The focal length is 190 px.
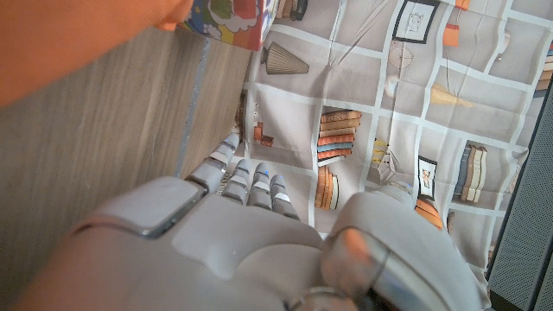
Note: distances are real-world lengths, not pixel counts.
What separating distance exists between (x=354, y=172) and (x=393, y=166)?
4.02 inches

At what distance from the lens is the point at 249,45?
186 millimetres

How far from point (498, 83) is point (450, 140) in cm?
19.7

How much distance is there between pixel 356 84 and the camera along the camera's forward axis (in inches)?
20.94

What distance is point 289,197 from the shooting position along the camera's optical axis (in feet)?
1.89

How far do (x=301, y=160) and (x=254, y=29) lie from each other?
39.3cm

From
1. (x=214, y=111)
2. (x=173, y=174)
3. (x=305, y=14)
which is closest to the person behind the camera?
(x=173, y=174)

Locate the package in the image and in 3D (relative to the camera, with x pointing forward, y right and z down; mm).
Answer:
(230, 17), at (170, -44, -118)

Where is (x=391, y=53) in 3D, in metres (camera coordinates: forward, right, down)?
(0.536, 0.311, -0.278)

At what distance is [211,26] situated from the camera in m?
0.18

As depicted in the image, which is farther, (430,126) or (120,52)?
(430,126)

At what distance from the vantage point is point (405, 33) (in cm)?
54.1

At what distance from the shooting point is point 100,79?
0.13m

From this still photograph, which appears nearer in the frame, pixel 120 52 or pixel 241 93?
pixel 120 52

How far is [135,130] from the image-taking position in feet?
0.57

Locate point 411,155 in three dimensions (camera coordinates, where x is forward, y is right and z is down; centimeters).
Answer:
(53.6, 36.7, -1.7)

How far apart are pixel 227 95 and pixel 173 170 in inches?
8.30

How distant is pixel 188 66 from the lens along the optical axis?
23.4 centimetres
